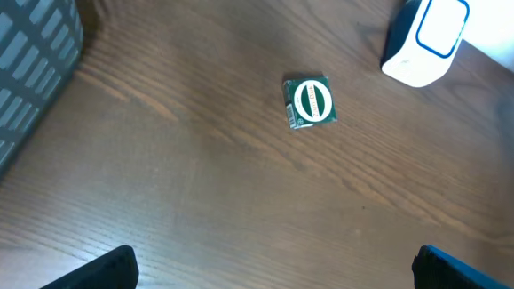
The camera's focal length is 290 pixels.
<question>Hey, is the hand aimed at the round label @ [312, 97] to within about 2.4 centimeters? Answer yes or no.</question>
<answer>no</answer>
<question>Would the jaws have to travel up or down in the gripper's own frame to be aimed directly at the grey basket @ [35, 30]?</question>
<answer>For pointing at the grey basket @ [35, 30], the required vertical shift in the gripper's own frame is up.</answer>
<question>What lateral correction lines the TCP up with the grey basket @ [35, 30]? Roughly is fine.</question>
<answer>Roughly 17 centimeters to the left for the grey basket @ [35, 30].</answer>
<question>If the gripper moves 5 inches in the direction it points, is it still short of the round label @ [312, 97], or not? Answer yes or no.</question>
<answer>yes</answer>
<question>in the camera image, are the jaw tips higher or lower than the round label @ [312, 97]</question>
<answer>The jaw tips are lower in the camera image.</answer>
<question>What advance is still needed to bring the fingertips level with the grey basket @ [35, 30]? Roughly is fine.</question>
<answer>Close to 15 centimeters.</answer>
